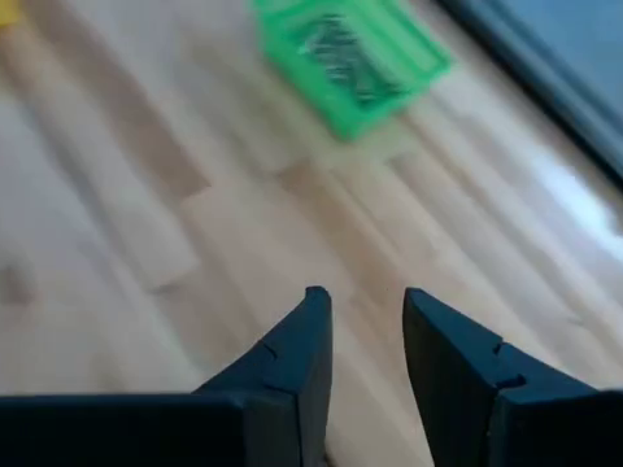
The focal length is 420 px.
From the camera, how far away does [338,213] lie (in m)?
0.349

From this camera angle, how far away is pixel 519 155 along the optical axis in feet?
1.315

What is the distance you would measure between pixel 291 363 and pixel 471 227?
332 millimetres

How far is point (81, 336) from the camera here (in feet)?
0.946

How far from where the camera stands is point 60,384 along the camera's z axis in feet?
0.906

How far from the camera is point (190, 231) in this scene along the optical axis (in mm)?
326

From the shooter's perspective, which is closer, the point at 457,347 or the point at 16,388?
the point at 457,347

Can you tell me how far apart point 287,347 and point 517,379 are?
0.036 m

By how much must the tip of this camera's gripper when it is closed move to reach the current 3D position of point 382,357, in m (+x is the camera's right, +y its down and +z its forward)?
(0.037, 0.074, 0.203)

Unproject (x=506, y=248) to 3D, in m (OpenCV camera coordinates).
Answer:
(0.172, 0.013, 0.361)

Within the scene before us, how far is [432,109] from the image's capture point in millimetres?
405

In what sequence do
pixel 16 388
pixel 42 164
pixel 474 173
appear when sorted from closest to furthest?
pixel 16 388, pixel 42 164, pixel 474 173

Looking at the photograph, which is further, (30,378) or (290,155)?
(290,155)

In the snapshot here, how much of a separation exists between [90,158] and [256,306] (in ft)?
0.571

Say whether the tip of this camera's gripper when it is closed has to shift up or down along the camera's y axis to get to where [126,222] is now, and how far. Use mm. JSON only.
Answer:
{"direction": "up", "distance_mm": 27}

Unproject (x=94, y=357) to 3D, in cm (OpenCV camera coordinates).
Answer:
(-14.3, 8.2, 28.5)

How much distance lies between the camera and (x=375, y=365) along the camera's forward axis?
30.9 centimetres

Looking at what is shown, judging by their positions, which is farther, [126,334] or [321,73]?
[321,73]

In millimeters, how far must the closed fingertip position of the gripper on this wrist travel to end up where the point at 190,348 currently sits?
221

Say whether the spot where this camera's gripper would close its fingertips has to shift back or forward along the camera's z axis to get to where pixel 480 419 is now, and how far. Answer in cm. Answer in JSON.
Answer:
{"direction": "back", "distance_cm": 4.7}

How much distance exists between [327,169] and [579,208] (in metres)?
0.245

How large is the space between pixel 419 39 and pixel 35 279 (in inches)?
14.02

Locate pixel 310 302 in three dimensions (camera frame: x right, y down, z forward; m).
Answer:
(0.000, 0.015, 0.094)

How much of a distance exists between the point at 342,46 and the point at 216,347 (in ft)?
0.977

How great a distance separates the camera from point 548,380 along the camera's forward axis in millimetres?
60

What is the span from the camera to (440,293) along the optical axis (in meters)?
0.337

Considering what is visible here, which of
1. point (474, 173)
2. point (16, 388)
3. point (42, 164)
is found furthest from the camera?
point (474, 173)
